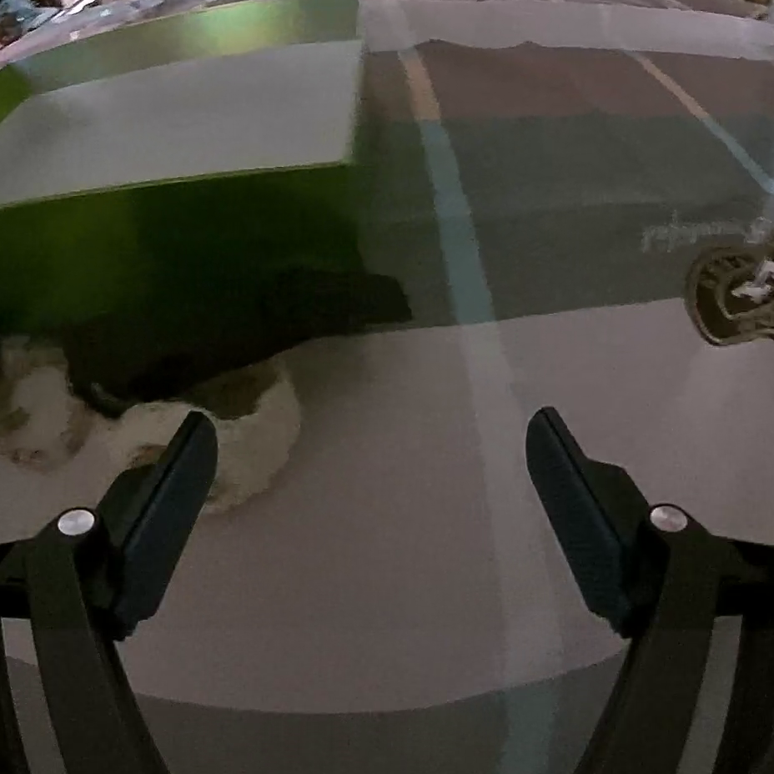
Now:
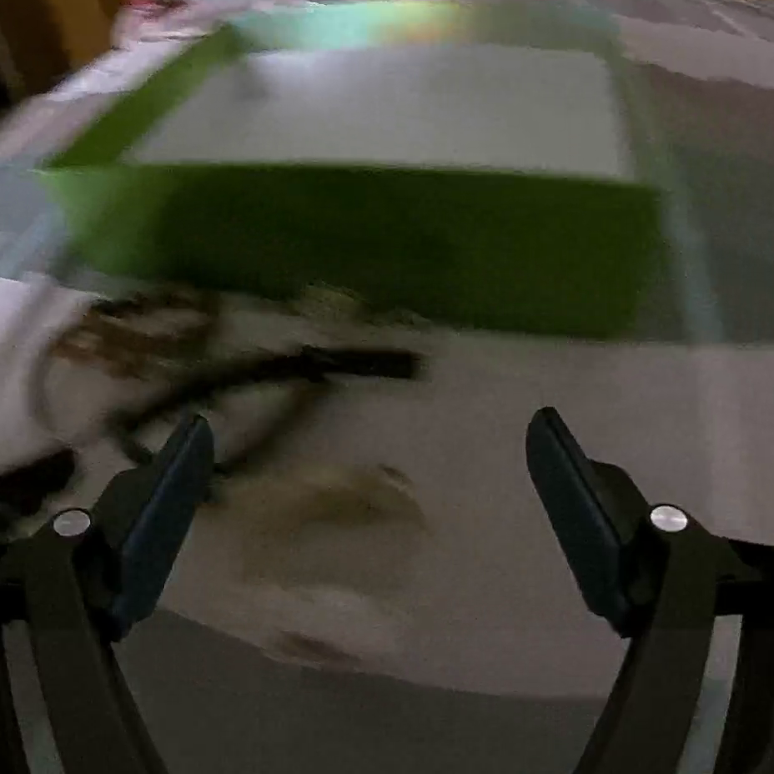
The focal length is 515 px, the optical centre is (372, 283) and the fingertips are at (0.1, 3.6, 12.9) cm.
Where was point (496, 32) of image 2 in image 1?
[271, 28]
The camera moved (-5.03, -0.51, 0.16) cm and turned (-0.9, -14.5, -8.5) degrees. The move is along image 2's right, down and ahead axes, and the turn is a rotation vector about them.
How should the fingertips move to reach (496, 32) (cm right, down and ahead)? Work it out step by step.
In image 1: (271, 28)
Lens distortion: too large to triangulate
Depth ≈ 29.3 cm
Right of the camera ≈ 7.9 cm
Down from the camera ≈ -16.0 cm
From the fingertips = (right, down, depth) - fingertips = (7.9, -16.0, 29.3) - (0.1, 3.6, 12.9) = (7.8, -19.6, 16.4) cm
Between the fingers? no
